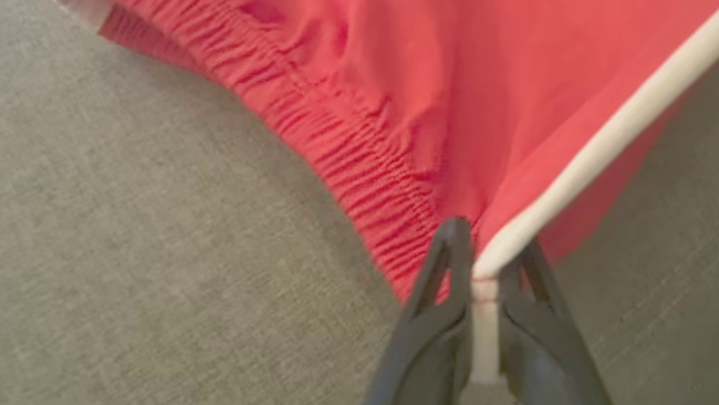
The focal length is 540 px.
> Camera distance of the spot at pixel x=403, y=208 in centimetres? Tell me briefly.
Along the camera's viewing axis, the spot at pixel x=403, y=208 is 14.0 cm out.
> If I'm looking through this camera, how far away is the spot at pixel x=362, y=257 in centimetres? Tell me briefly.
The camera sees the spot at pixel x=362, y=257 at a depth of 16.0 cm.
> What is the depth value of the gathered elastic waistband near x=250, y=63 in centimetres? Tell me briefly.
The gathered elastic waistband near x=250, y=63 lies at roughly 16.4 cm from the camera.
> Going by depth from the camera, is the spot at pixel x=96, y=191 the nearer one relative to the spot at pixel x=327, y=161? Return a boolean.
false
